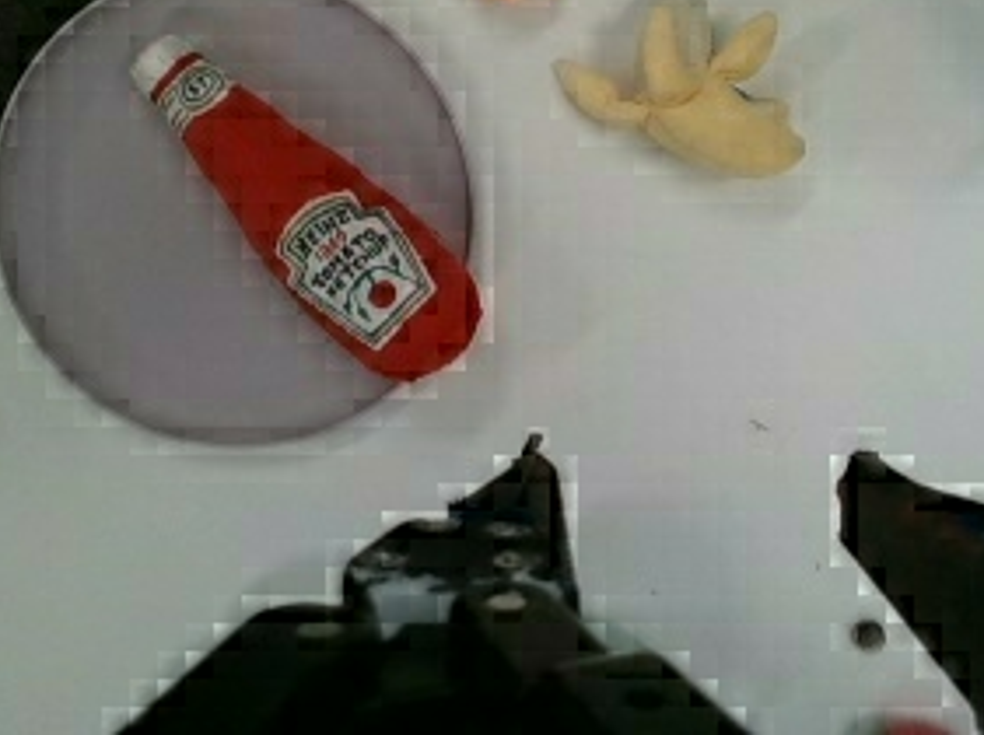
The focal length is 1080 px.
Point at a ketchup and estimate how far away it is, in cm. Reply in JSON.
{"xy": [306, 215], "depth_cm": 50.1}
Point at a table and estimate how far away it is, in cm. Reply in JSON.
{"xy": [824, 299], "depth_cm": 58.2}
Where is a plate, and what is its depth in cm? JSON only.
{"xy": [103, 316], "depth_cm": 55.4}
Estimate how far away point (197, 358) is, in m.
0.56
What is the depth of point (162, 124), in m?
0.56
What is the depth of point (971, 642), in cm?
14.0
